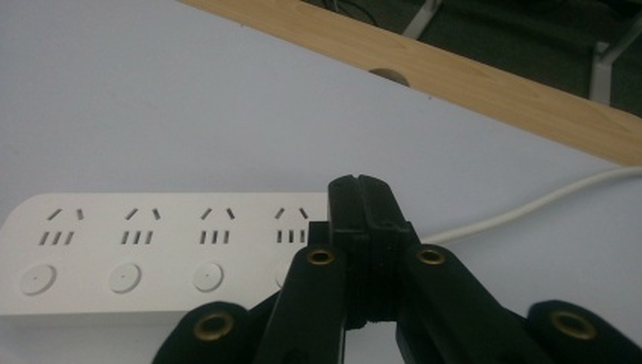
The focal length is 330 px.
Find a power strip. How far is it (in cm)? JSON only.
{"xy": [152, 246], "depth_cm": 17.4}
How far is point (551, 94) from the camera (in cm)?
30.4
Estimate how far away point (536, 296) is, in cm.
19.9
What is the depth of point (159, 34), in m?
0.312
